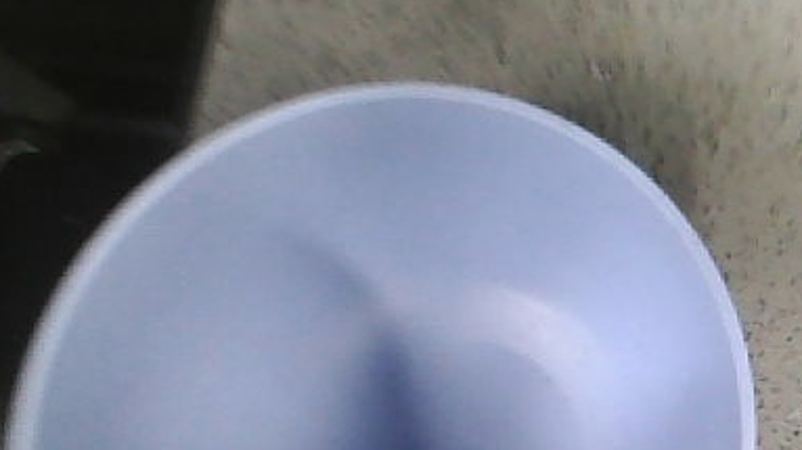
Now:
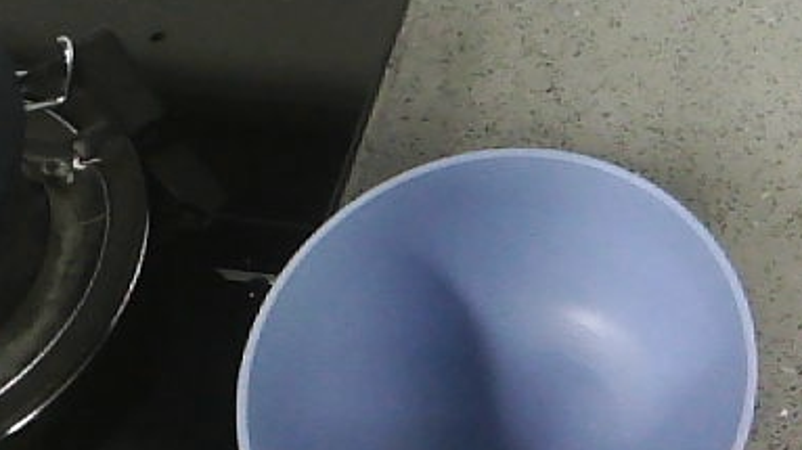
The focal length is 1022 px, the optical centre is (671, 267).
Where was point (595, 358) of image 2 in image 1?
[544, 351]
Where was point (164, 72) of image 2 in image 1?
out of view
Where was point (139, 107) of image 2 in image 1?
out of view
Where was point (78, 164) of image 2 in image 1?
out of view
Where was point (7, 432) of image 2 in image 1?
out of view
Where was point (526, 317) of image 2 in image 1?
[448, 296]
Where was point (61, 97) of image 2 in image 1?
out of view
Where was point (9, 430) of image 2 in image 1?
out of view
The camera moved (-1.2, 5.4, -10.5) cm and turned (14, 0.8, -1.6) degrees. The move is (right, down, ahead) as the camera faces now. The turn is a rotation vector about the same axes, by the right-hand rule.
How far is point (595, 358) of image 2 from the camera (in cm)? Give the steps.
Same point in image 1: (544, 351)
Lens distortion: small
Without the rotation = (544, 351) rotated by (-14, -0.8, 1.6) degrees = (516, 609)
Parallax in y = 609 − 358 = 251 px
Pixels from centre = 609 − 267 = 342 px
Depth = (focal length × move down − pixels from centre × move ahead) ÷ parallax = (1022 × 5.4 − 342 × (-10.5)) ÷ 251 = (5518.8 − (-3591)) ÷ 251 = 9109.8 ÷ 251 = 36.3 cm
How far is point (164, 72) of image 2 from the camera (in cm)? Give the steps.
Same point in image 1: out of view, so can't triangulate
Estimated depth ≈ 42.9 cm
